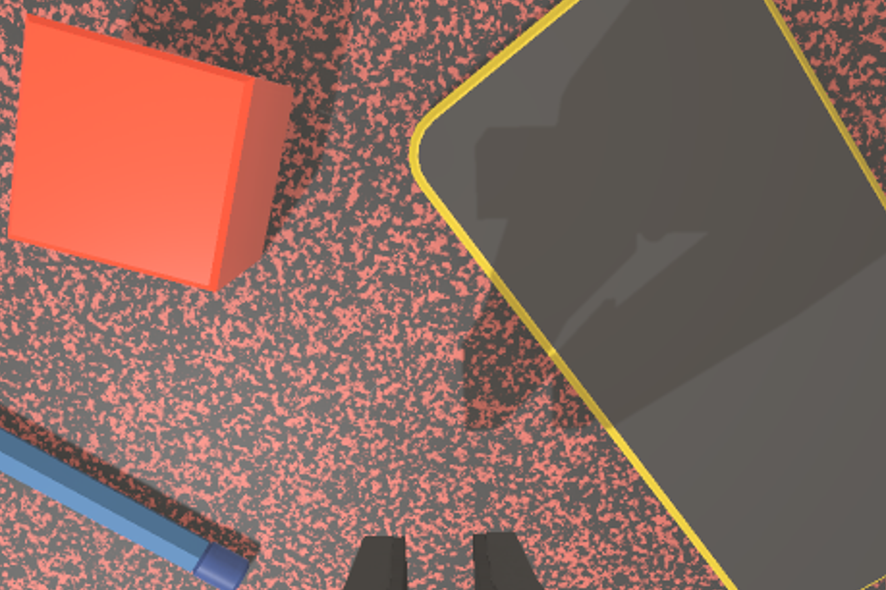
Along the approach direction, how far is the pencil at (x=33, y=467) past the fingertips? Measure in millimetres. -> approximately 39 mm
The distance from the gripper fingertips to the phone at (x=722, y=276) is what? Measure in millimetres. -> approximately 88 mm
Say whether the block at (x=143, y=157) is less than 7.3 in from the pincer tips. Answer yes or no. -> yes
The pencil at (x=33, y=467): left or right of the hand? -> left
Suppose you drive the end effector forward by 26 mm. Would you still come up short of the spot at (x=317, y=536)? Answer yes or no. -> yes
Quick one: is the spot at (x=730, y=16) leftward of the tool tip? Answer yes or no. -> no
